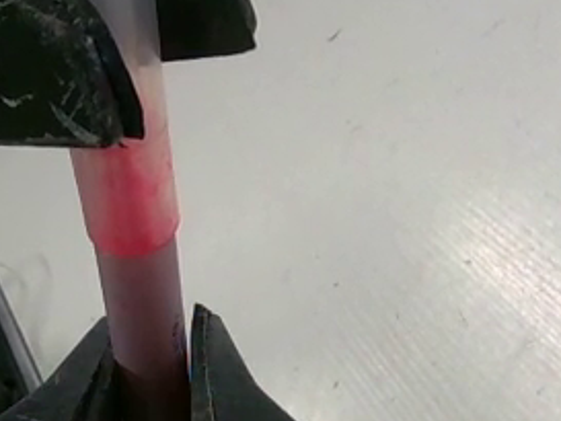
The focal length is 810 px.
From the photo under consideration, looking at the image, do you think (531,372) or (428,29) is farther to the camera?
(428,29)

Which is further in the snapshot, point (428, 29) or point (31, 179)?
point (31, 179)

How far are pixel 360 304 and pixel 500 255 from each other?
81 millimetres

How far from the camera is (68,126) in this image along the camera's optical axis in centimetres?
8.0

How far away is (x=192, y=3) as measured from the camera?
10.1cm

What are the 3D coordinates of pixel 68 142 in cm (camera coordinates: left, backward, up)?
(2.2, -8.3, 0.7)

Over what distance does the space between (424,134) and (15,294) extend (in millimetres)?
322

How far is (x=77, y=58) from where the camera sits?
7.4 centimetres

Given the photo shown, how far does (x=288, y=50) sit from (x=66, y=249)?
0.715 ft

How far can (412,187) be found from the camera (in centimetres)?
48.5

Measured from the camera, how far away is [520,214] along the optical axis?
44.9cm

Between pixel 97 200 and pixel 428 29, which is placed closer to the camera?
pixel 97 200

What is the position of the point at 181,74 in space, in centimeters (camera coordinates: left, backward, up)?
(7.6, -61.2, 10.3)

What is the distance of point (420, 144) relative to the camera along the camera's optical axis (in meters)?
0.495

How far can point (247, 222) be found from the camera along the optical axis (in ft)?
1.727

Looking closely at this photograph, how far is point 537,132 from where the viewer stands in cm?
46.5

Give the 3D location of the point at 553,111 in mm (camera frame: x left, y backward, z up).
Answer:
(-149, -466, 54)

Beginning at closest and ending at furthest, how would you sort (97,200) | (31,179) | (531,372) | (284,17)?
1. (97,200)
2. (531,372)
3. (284,17)
4. (31,179)

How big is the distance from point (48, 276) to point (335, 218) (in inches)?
9.02

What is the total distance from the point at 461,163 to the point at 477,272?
0.068m

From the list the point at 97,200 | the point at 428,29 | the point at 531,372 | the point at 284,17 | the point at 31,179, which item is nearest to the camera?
the point at 97,200

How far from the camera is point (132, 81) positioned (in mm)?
80
